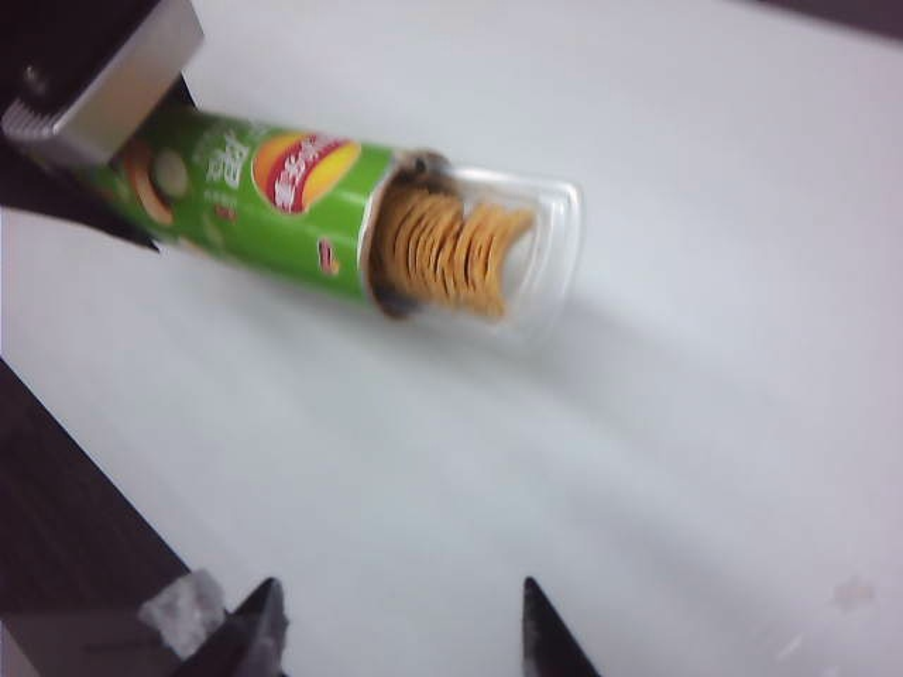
What do the fingertips have to move, sideways, up/down and forward/back, to reach the tub at (x=268, y=191)? Report lengths in mm. Return JSON. Use signs: + is right and down and forward. -> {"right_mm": -64, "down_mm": -5, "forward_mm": 164}
Given the gripper's current pointing direction, how far ahead of the fingertips is the orange-yellow chips at (x=443, y=254)? Report lengths in mm. Return JSON. -> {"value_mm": 139}
